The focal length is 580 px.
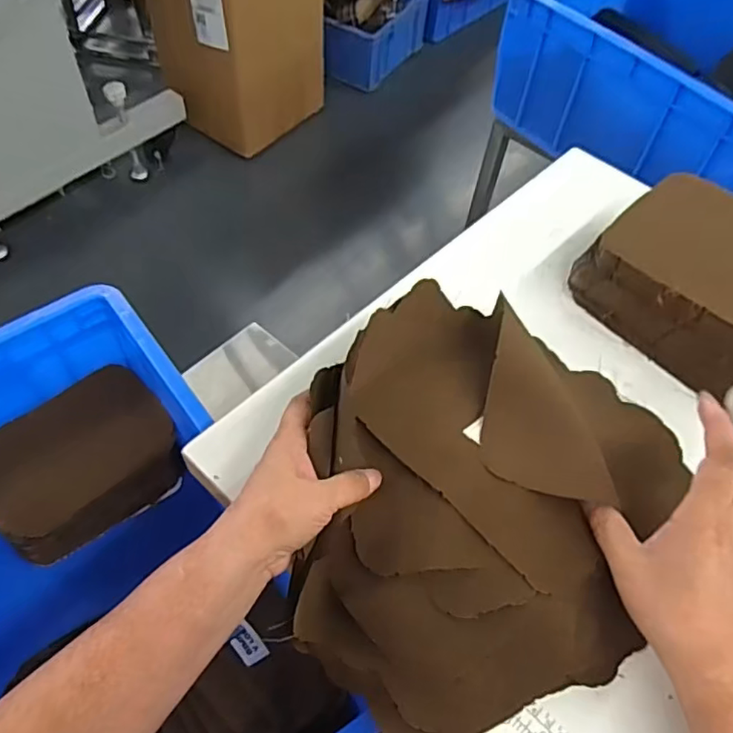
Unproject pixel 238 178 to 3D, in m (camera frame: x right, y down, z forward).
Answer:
(-0.419, -0.561, 1.978)

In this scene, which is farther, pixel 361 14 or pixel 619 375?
pixel 361 14

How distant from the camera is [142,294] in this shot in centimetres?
188.7

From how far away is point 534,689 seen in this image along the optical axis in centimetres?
34.2

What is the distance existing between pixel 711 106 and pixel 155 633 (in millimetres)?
978

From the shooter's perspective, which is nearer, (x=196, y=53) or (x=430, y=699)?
(x=430, y=699)

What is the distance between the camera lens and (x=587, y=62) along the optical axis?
3.392 ft

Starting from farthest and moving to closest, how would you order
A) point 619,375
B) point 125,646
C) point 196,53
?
point 196,53
point 619,375
point 125,646

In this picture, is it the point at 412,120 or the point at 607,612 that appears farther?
the point at 412,120

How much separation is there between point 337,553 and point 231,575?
82 mm

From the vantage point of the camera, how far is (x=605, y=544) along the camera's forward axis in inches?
14.88

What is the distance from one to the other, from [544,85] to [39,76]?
1.08 metres

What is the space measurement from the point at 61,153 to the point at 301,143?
75.0 centimetres

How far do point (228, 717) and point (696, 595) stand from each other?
1.274 ft

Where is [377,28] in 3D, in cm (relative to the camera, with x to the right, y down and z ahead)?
(1.3, -98.9, 204.4)

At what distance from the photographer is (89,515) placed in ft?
2.00

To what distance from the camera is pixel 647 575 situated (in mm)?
346

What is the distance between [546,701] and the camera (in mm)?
348

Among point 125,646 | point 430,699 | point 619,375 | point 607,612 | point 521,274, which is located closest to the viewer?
point 125,646

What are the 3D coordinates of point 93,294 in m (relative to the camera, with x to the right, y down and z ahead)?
(-0.287, -0.068, 0.614)

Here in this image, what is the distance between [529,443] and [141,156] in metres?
1.70

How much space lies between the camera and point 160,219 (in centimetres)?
187.4

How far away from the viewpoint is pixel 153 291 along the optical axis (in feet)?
6.28
